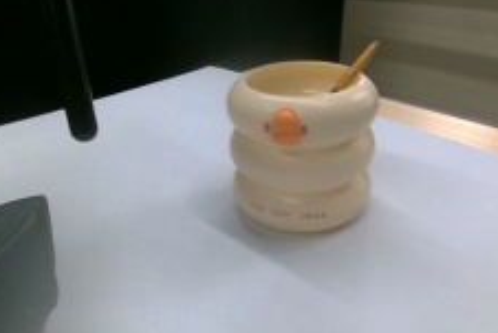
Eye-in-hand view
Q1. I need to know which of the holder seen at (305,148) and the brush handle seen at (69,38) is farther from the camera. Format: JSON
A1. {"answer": "holder"}

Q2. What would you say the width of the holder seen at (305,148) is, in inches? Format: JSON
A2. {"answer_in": 3.7}

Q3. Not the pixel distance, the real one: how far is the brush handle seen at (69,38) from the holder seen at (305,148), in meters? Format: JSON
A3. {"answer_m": 0.155}

